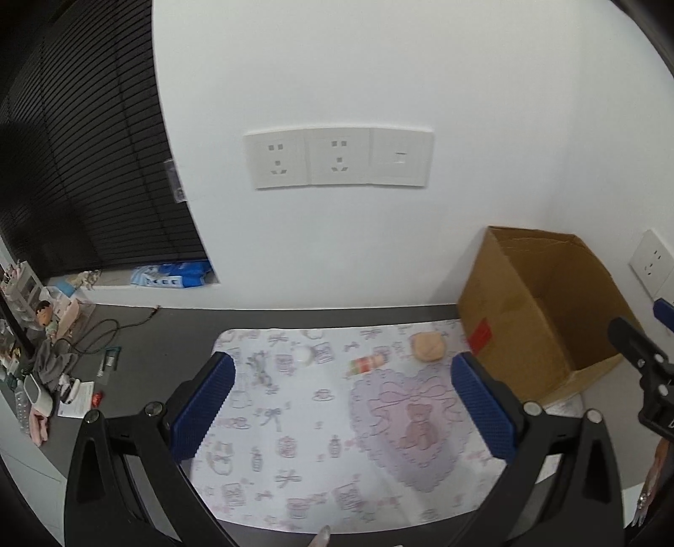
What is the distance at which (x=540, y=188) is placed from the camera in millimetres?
338

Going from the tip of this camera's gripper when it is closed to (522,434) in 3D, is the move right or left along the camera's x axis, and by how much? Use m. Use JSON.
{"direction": "right", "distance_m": 0.056}

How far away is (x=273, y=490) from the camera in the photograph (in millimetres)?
291

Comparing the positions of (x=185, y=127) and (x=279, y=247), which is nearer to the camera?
(x=185, y=127)

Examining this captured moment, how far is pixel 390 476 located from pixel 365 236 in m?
0.393

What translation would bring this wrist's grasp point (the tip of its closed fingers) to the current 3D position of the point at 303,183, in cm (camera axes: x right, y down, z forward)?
(-5.5, -16.9, 21.5)

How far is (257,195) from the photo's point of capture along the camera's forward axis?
357 millimetres

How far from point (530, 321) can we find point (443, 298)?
262mm

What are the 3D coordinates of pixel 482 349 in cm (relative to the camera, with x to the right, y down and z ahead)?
(25.7, 13.1, 41.4)

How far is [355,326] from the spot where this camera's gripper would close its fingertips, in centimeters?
39.5

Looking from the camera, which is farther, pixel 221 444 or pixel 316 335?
pixel 316 335

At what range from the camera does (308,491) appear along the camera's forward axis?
0.293 meters

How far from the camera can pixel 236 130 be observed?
0.929ft

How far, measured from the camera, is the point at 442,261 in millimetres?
462

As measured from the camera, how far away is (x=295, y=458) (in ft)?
1.097

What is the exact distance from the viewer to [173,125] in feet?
0.854

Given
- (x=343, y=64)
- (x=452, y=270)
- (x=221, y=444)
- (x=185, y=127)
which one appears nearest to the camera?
(x=343, y=64)

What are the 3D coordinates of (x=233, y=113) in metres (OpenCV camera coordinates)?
(-0.144, -0.215, 0.266)

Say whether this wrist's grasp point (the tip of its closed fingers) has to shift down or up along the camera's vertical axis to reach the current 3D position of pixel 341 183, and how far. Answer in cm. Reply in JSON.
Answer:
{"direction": "up", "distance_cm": 16.8}

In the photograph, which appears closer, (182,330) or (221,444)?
(221,444)

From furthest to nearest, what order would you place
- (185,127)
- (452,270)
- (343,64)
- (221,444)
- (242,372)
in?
1. (452,270)
2. (242,372)
3. (221,444)
4. (185,127)
5. (343,64)

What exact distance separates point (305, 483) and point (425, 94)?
57.5cm

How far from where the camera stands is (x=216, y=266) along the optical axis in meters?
0.456

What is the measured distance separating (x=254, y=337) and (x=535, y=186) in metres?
0.609

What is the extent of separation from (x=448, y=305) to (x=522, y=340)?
0.257 metres

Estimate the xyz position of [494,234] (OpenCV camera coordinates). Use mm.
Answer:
(272, -78, 404)

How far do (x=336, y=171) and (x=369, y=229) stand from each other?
0.113m
